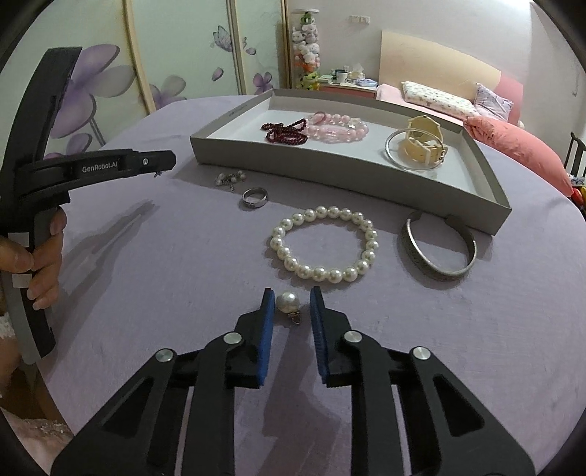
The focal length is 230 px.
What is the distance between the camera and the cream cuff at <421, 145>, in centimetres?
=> 20.6
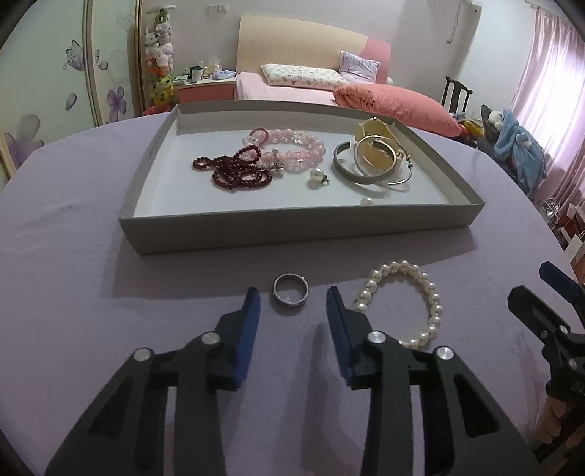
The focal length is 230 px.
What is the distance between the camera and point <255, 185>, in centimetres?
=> 19.3
